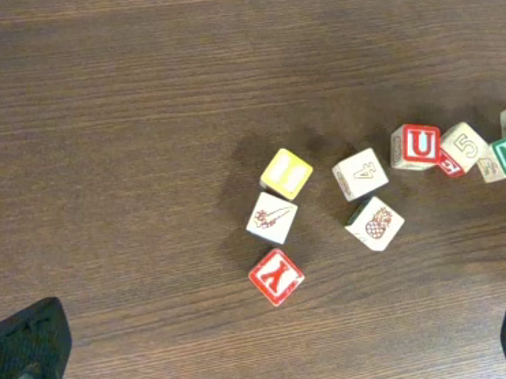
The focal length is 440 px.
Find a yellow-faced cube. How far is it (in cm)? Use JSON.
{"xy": [285, 175], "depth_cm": 33.7}
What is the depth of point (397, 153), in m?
0.360
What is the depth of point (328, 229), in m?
0.364
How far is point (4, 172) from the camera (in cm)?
35.1
